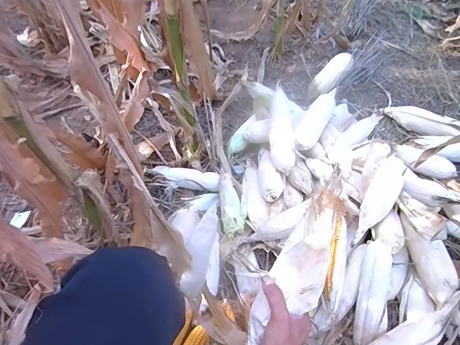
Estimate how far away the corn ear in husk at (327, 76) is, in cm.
110.1
